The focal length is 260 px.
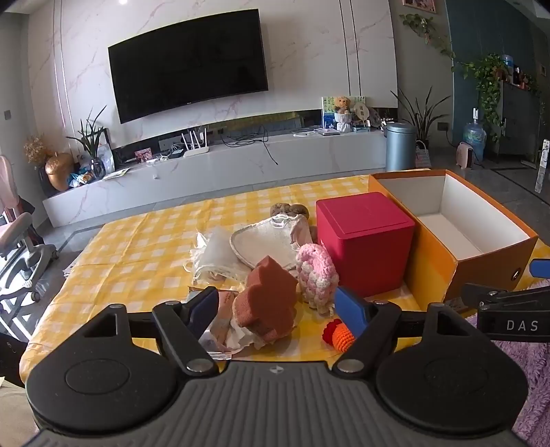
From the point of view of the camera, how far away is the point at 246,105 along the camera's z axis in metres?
1.784

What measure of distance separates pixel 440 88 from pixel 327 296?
2.591 meters

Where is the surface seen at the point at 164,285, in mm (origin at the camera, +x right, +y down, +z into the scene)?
(-203, 100, 429)

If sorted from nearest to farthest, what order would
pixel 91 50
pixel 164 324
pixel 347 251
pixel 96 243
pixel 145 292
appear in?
pixel 164 324 → pixel 347 251 → pixel 145 292 → pixel 96 243 → pixel 91 50

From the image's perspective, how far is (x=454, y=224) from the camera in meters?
0.480

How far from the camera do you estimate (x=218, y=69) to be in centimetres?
153.9

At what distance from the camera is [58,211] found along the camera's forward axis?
65.50 inches

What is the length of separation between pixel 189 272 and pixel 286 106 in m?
1.741

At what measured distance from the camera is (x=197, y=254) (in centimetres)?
40.9

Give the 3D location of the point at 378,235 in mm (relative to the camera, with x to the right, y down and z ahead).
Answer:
(128, 7, 307)

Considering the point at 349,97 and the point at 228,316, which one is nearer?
the point at 228,316

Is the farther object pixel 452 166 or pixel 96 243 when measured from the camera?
pixel 452 166

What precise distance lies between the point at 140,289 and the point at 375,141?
6.273 ft

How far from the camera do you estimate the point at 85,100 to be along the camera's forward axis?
1.480 meters

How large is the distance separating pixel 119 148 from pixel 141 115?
15.11 inches

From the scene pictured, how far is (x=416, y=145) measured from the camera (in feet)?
5.573

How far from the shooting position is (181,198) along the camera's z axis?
1.805m

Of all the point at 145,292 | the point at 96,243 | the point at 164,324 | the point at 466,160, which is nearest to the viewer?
the point at 164,324

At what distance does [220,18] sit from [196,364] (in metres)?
2.020

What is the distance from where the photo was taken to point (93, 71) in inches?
54.01

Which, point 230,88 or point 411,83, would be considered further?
point 411,83

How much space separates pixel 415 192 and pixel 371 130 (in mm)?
1605

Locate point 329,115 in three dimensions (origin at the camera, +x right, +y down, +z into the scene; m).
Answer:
(0.416, -0.912, 1.882)
